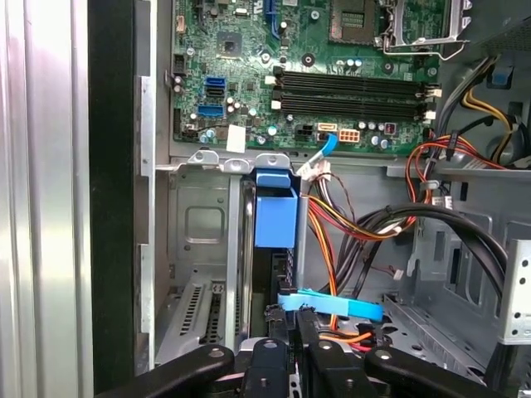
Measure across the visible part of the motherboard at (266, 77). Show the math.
Actual size: about 25.0 cm
Edge pixels: (172, 77), (436, 77)
Size in pixels = 436 - 172 = 264 px
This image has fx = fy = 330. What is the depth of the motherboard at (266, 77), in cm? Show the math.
Distance from the camera = focal length * actual size / size in pixels = 330 * 25.0 / 264 = 31.2 cm
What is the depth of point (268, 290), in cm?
18.1
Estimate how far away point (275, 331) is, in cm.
13.6
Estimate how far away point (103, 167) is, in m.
0.146
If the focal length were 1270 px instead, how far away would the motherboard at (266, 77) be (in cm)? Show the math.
Distance from the camera = focal length * actual size / size in pixels = 1270 * 25.0 / 264 = 120.3 cm
